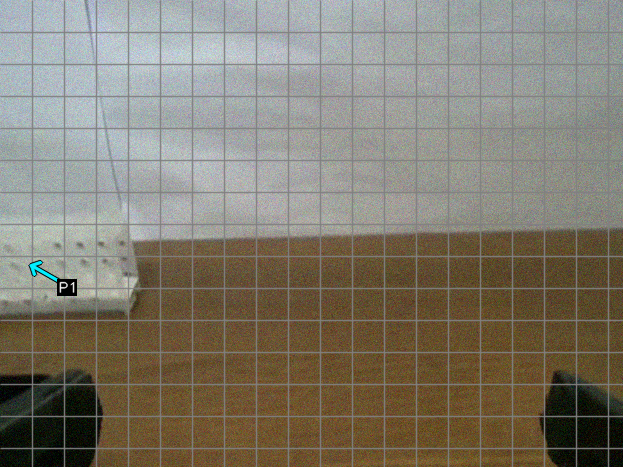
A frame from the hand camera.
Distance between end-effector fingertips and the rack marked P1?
My estimate: 445 millimeters.
